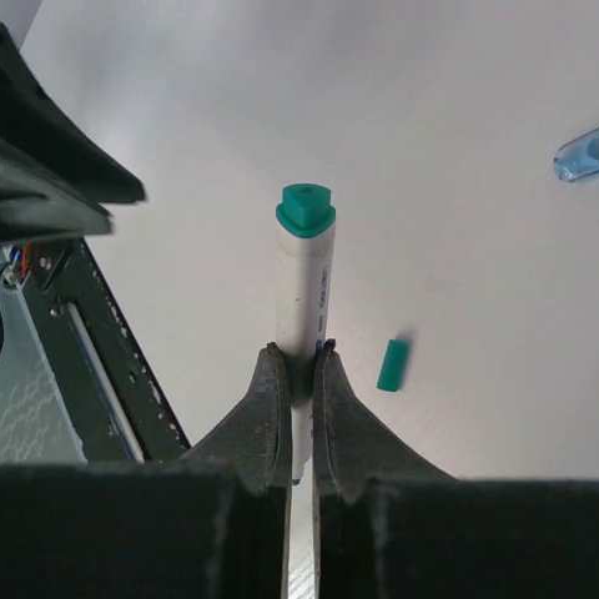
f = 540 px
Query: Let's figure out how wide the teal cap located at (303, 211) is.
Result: 0.013 metres
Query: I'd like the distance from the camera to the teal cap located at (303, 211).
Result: 0.109 metres
